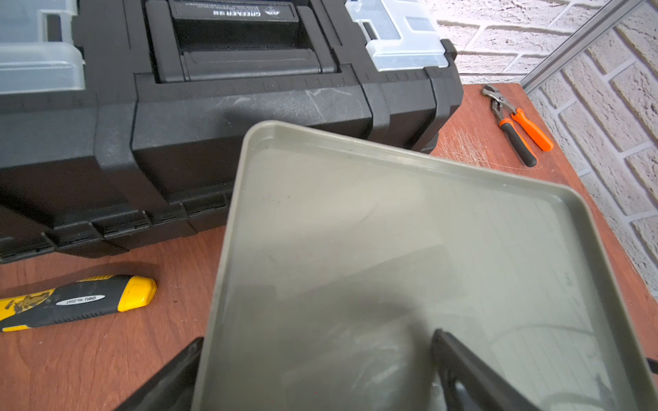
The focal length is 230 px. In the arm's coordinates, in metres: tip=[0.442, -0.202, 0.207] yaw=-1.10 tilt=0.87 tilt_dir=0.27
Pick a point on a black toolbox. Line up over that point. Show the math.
Black toolbox: pixel (213, 107)
Going straight down, the gripper lands at: (324, 341)
Gap right in the picture ≈ -0.066 m
Gap up in the picture ≈ 0.122 m
Picture right, in the arm's axes = (cos(yaw), sin(yaw)) = (cos(-1.10), sin(-1.10)) = (0.454, -0.891)
Picture up, in the arm's axes = (-sin(yaw), cos(yaw)) = (0.891, 0.454)
Move = gap right × picture right + gap up × picture up = -0.066 × (0.454, -0.891) + 0.122 × (0.891, 0.454) = (0.079, 0.114) m
Goal = tip + move = (0.442, -0.202) + (0.079, 0.114) = (0.521, -0.088) m
Distance to move = √(0.079² + 0.114²) = 0.139 m
Lined up already (within 0.02 m)? 0.139 ≥ 0.02, so no
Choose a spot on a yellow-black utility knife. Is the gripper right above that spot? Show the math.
Yellow-black utility knife: pixel (71, 302)
Going straight down, the gripper lands at: (324, 341)
Gap right in the picture ≈ -0.206 m
Gap up in the picture ≈ 0.018 m
Picture right, in the arm's axes = (cos(yaw), sin(yaw)) = (cos(-1.10), sin(-1.10)) = (0.454, -0.891)
Picture up, in the arm's axes = (-sin(yaw), cos(yaw)) = (0.891, 0.454)
Move = gap right × picture right + gap up × picture up = -0.206 × (0.454, -0.891) + 0.018 × (0.891, 0.454) = (-0.077, 0.192) m
Goal = tip + move = (0.442, -0.202) + (-0.077, 0.192) = (0.365, -0.010) m
Distance to move = √((-0.077)² + 0.192²) = 0.207 m
Lined up (within 0.02 m)? 0.207 ≥ 0.02, so no
